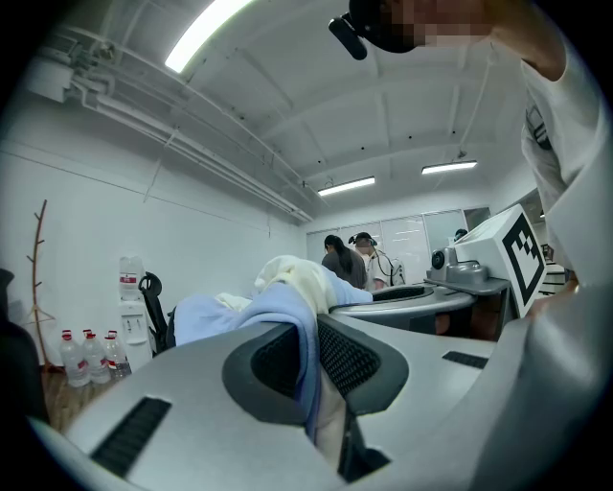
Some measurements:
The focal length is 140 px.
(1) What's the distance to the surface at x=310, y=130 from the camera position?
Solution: 2316mm
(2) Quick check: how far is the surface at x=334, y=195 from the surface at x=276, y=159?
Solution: 1936mm
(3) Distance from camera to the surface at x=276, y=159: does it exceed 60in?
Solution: yep
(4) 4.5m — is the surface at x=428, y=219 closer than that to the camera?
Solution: yep
